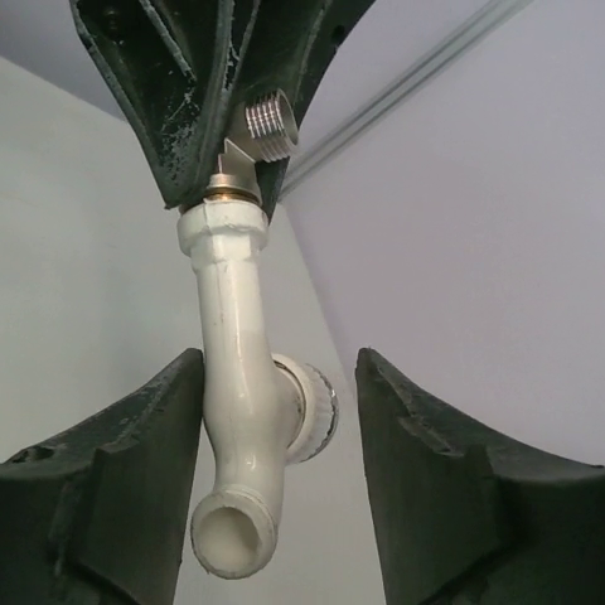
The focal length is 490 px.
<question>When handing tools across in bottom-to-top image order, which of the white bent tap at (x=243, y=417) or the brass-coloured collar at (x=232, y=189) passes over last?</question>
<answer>the brass-coloured collar</answer>
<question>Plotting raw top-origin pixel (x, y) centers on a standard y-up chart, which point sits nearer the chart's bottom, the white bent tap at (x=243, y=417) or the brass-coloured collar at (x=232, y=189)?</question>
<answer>the brass-coloured collar</answer>
